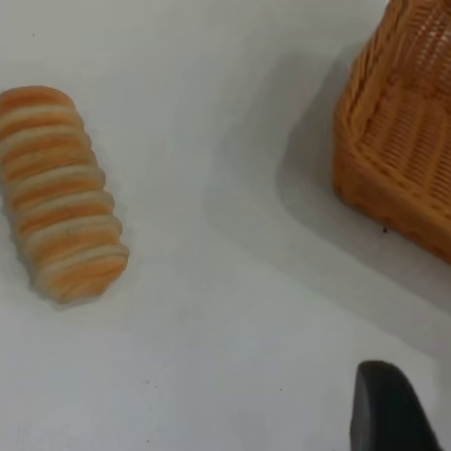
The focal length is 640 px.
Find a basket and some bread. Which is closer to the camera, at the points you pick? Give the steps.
Basket: pixel (443, 113), depth ~ 54.3 cm
Bread: pixel (68, 231), depth ~ 38.8 cm
Depths: 38.8 < 54.3
Closer: bread
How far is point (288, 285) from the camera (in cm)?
46.3
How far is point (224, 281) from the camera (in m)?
0.450
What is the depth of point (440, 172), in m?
0.512
